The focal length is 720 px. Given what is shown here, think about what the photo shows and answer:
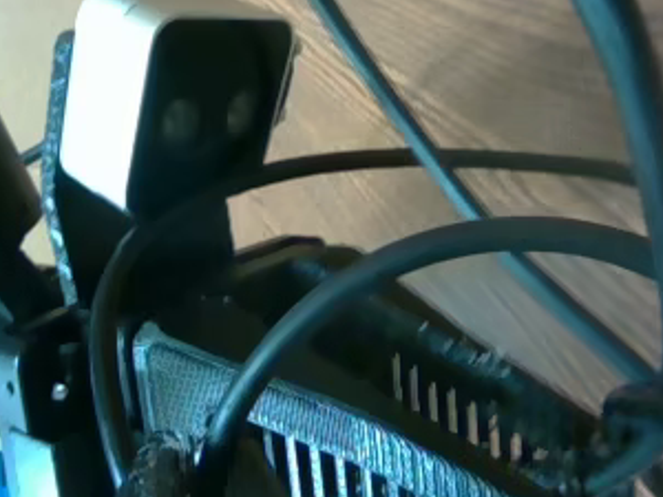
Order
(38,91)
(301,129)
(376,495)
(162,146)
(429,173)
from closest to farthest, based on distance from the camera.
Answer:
(376,495) < (162,146) < (429,173) < (301,129) < (38,91)

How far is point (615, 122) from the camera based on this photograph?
231 millimetres

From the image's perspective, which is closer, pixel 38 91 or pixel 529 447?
pixel 529 447

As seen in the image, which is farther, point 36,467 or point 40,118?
point 40,118

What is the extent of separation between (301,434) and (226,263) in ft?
0.22

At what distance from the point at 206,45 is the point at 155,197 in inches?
1.33

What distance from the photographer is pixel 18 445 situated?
5.95 inches

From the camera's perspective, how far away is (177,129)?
14.5cm

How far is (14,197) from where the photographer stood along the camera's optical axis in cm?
19.9

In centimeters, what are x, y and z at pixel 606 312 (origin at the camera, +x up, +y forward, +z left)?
(-1.9, 23.6, -8.3)

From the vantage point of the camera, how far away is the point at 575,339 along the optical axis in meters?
0.25

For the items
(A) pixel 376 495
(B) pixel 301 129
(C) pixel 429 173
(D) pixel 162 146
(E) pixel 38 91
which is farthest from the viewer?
(E) pixel 38 91

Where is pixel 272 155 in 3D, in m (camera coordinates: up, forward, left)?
(0.070, 0.538, 0.045)

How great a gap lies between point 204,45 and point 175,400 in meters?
0.07

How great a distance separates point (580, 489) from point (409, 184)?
23.5 centimetres

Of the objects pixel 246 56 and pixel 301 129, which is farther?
pixel 301 129

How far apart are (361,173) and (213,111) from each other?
0.812 ft

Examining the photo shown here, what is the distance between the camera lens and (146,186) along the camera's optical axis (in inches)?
5.71

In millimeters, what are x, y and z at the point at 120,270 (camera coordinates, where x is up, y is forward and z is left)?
(-5, 144, 44)

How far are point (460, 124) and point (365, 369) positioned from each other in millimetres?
174

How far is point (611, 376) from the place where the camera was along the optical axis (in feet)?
0.77

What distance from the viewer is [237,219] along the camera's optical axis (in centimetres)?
62.4

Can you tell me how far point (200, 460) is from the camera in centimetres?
8.5
